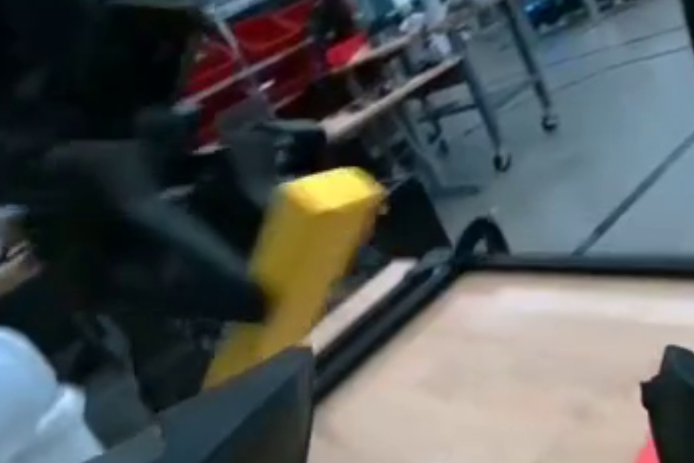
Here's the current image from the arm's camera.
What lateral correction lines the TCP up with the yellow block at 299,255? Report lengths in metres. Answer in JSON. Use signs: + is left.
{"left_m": 0.048}
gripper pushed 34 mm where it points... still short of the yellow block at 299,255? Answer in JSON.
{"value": true}
